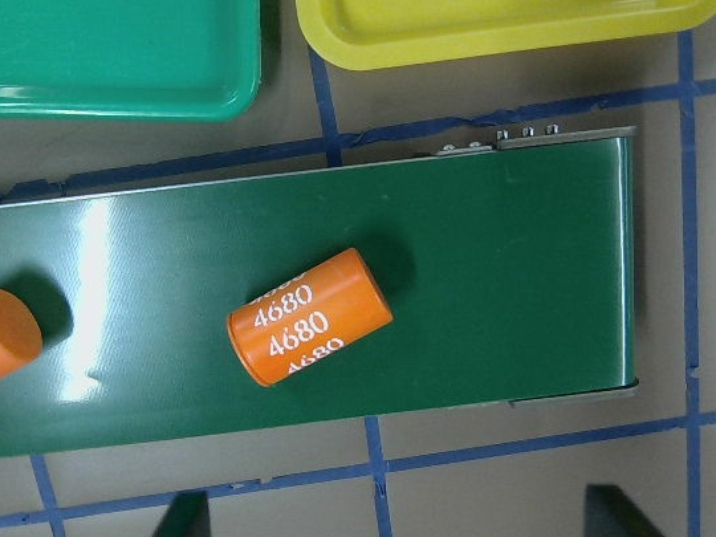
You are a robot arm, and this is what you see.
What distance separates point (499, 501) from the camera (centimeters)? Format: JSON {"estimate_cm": 46.9}
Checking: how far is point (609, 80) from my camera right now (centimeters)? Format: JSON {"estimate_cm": 40.7}
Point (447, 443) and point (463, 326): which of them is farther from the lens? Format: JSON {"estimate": "point (447, 443)"}
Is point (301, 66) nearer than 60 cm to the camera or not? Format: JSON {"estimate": true}
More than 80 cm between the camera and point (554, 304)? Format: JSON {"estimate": false}
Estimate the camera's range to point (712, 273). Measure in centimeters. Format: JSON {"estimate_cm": 43.8}
